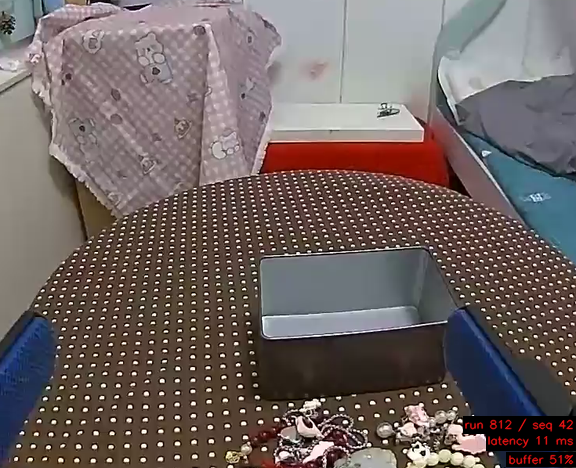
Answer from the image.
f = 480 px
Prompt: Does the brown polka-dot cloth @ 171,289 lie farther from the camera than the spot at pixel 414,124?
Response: No.

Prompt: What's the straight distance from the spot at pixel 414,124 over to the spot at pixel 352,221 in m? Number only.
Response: 1.25

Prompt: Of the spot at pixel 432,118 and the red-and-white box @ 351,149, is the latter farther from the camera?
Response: No.

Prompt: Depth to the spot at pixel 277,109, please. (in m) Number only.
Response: 1.81

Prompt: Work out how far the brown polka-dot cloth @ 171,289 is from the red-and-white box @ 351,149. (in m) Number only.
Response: 1.26

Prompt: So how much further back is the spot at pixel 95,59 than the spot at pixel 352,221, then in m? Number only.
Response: 0.53

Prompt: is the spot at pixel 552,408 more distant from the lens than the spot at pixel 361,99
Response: No.

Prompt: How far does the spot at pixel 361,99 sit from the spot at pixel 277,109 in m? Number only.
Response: 0.35

